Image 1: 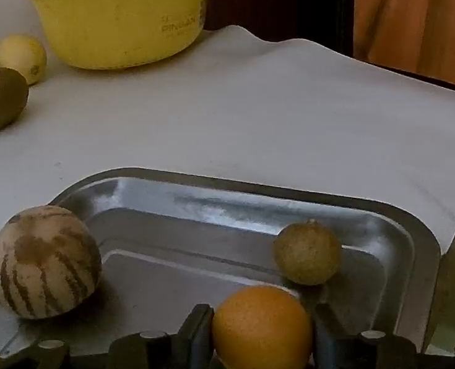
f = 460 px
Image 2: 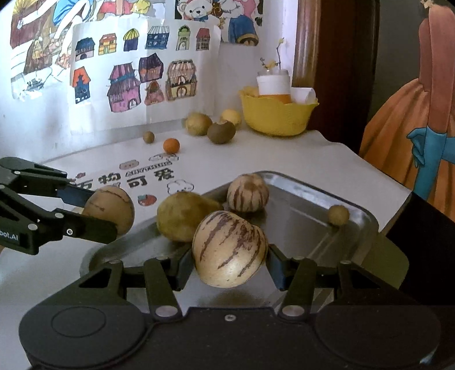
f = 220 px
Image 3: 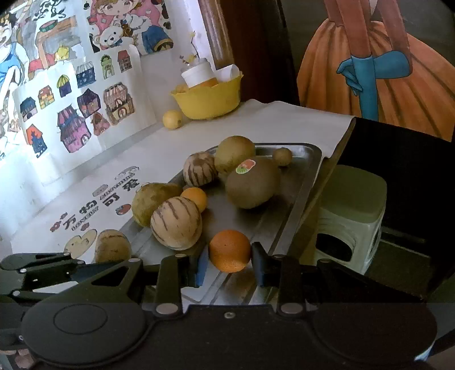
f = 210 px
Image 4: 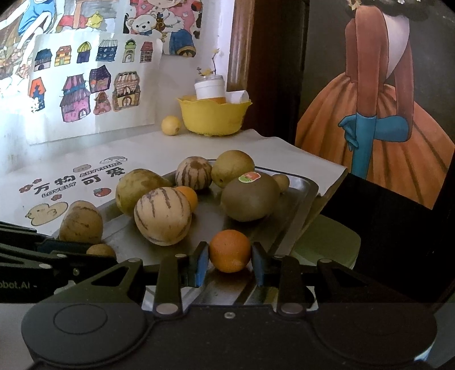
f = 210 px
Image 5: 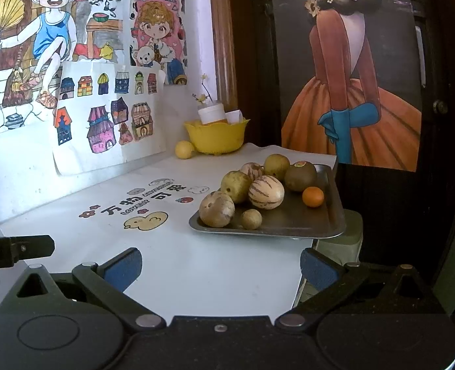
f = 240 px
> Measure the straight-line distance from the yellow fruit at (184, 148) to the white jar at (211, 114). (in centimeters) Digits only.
13.4
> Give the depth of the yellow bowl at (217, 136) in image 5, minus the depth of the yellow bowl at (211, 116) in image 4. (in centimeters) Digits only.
21.1
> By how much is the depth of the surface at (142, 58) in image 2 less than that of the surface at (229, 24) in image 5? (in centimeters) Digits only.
34.8
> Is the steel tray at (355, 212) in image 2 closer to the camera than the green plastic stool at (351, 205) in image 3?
Yep.
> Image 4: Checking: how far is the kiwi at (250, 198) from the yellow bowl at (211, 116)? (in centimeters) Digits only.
36.5
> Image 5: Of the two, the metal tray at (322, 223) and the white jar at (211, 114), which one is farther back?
white jar
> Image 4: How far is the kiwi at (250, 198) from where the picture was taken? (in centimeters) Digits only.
20.3
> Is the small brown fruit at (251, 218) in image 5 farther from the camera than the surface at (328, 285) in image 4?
Yep.
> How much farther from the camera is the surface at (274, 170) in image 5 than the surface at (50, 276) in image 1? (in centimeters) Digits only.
28.9
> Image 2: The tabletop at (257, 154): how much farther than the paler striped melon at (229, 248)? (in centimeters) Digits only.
31.0
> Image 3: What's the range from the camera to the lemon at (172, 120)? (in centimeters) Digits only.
53.3
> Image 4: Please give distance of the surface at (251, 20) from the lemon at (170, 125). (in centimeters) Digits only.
42.2
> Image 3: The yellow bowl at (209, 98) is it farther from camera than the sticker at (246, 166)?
Yep.
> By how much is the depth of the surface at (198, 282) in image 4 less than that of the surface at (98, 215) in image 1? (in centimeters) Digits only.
14.7
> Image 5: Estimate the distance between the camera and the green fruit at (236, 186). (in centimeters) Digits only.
37.5
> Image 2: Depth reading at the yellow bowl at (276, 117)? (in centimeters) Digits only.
46.9
